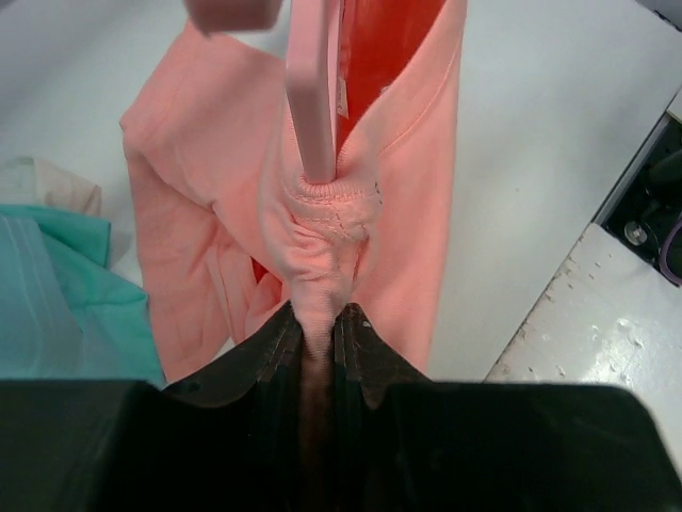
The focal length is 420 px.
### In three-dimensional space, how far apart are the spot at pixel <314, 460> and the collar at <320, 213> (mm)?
Approx. 64 millimetres

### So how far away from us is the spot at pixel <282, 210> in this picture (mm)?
Approx. 122 millimetres

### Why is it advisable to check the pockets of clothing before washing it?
Items left in pockets may be damaged or may harm the laundry and the washing machine.

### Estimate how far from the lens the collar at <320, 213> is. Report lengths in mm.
Approx. 117 millimetres

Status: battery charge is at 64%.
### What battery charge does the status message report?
The reported battery charge is 64%.

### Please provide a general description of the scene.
A dark gripper is close to a salmon-pink piece of fabric, part of which is bunched up near its fingers. The fabric lies over a pale surface, with teal and light-coloured cloth to the left. On the right is a pale, speckled panel beside a dark opening.

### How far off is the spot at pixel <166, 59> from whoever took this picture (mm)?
Approx. 492 millimetres

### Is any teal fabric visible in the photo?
Yes, teal fabric is visible.

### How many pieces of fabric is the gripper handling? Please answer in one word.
One

